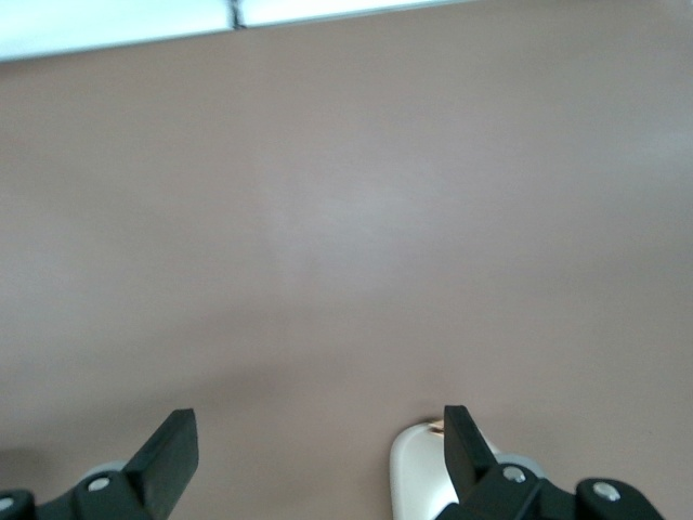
[request] camera distance: pixel (625, 330) less than pixel (75, 458)?
[reply] no
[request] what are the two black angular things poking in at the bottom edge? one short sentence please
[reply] they're the fingers of a gripper.
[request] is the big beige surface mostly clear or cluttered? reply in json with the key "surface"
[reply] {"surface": "mostly clear"}
[request] Checking: how far is the spot at pixel (417, 471) from my camera right now (cm)? Number only.
[reply] 55.6
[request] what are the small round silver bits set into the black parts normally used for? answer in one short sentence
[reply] they're normally used to fasten parts together.
